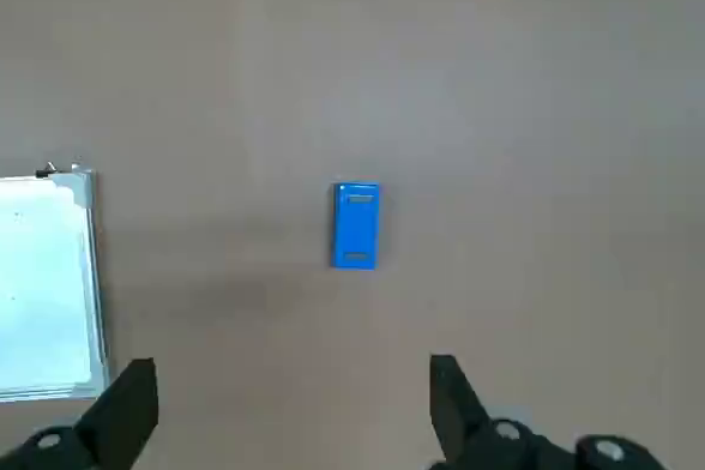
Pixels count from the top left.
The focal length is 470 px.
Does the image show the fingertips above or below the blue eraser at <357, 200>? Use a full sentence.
The fingertips appear below the blue eraser at <357, 200> in the image.

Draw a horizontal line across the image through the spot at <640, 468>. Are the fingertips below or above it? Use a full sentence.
In the image, the fingertips are above the spot at <640, 468>.

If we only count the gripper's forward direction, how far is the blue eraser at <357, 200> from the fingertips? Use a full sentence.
Depth-wise, along the approach, the blue eraser at <357, 200> lies in front of the fingers by 42 cm.

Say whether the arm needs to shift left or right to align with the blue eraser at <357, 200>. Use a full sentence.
In this image, the blue eraser at <357, 200> sits on the gripper's right.

